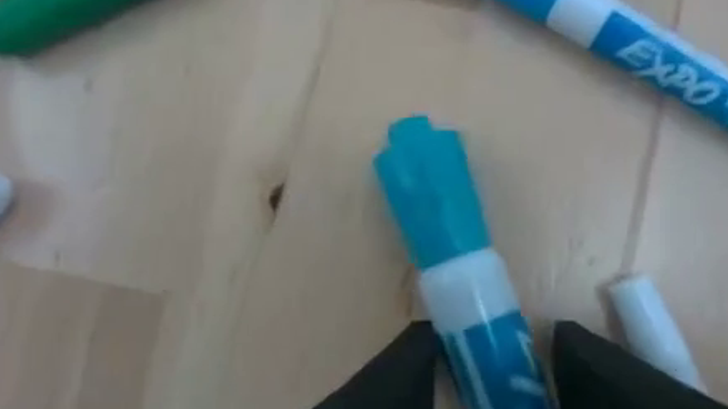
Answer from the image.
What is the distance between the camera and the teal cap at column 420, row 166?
Roughly 10.1 cm from the viewpoint.

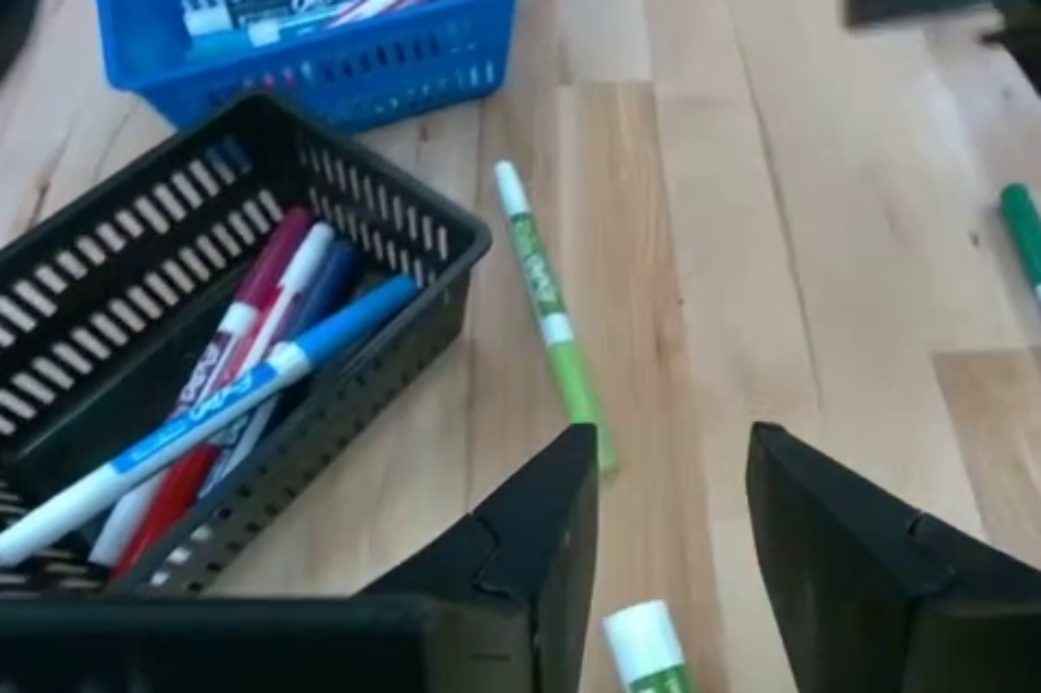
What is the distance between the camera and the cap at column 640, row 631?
Roughly 19.1 cm from the viewpoint.

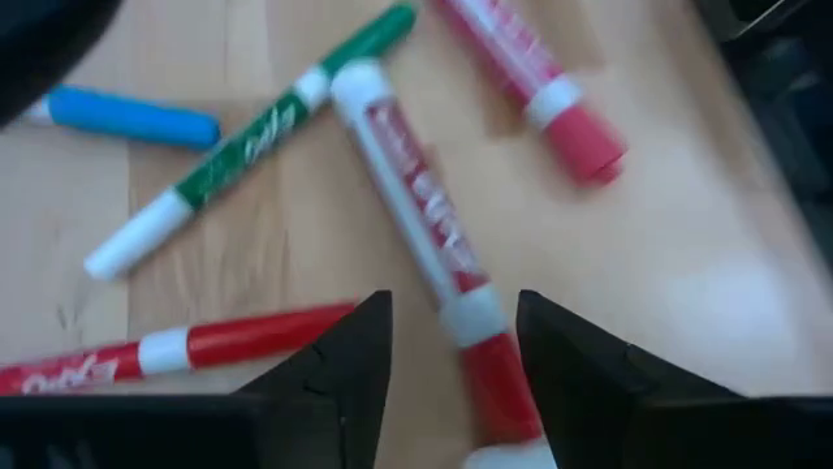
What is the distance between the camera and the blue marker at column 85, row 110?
Roughly 12.5 cm from the viewpoint.

